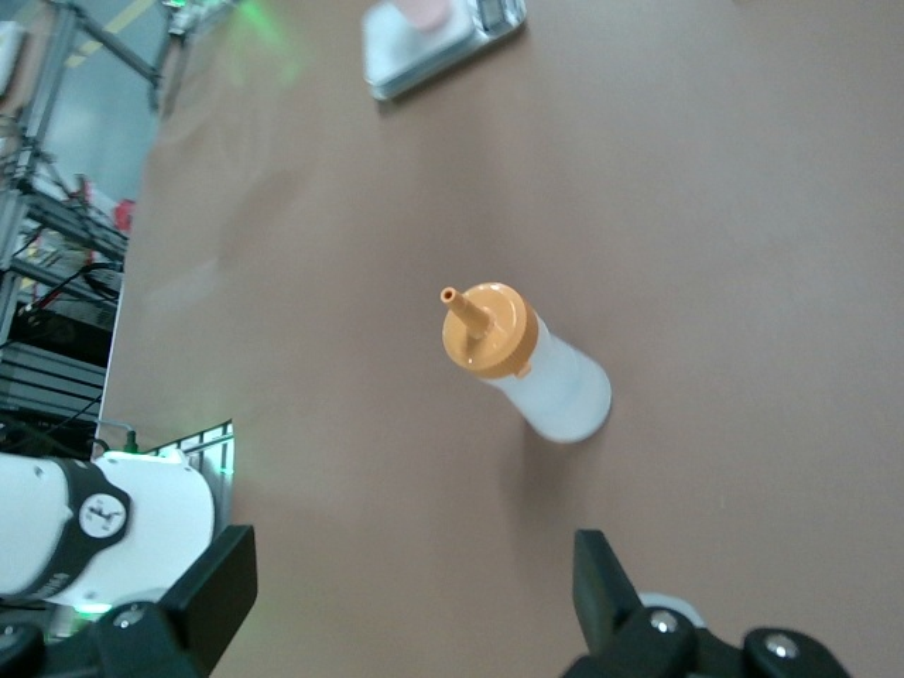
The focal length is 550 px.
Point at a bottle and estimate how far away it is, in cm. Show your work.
Pixel: (497, 338)
Endpoints: (496, 387), (547, 330)
Span in the image = sqrt((547 - 496)^2 + (387 - 330)^2) = 76 px
True span: about 4.5 cm
Distance from the camera = focal length * true span / span in the image = 550 * 4.5 / 76 = 32.6 cm
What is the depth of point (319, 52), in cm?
80.8
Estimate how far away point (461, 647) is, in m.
0.41
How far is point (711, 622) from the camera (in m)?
0.34
